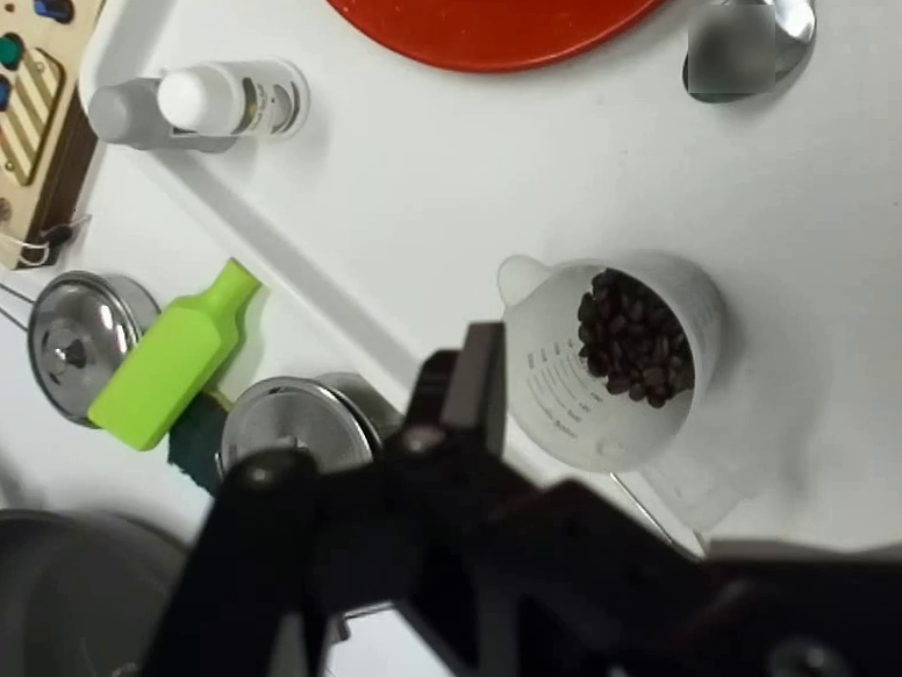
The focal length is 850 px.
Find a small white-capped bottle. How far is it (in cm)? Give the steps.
Location: (264, 98)
Edge pixels: (157, 98), (308, 98)
Size in pixels = 308 - 157 = 151 px
True size ~ 7.8 cm
Distance from the camera = focal length * true size / size in pixels = 850 * 7.8 / 151 = 43.9 cm
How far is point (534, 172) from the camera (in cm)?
41.8
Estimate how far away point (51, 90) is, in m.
0.505
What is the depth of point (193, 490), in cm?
54.4
